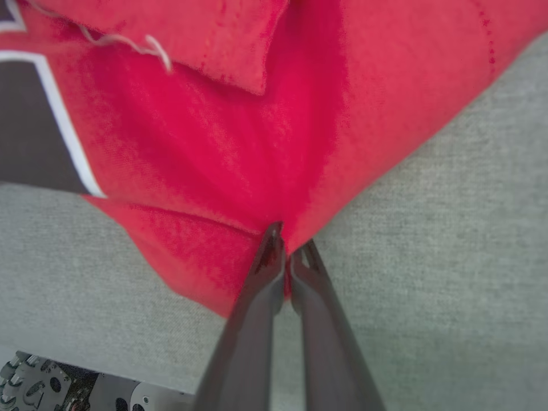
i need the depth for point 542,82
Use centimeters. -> I'd say 7 centimeters.
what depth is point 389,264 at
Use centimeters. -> I'd say 9 centimeters.
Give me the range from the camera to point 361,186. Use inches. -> Around 3 inches.
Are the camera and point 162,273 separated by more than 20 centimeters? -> No.
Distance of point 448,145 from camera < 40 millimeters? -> No.
